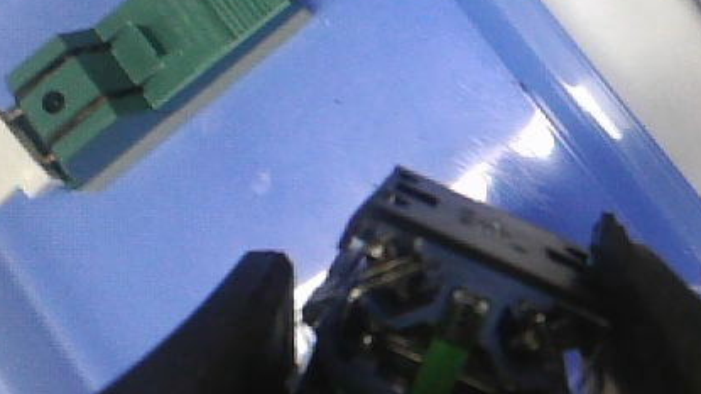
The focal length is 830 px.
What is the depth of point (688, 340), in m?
0.091
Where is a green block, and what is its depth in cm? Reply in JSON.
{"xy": [86, 90], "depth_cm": 30.1}
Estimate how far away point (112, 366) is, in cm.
34.1
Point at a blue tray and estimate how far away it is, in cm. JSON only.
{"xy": [428, 65], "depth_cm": 33.2}
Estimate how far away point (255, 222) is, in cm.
33.8
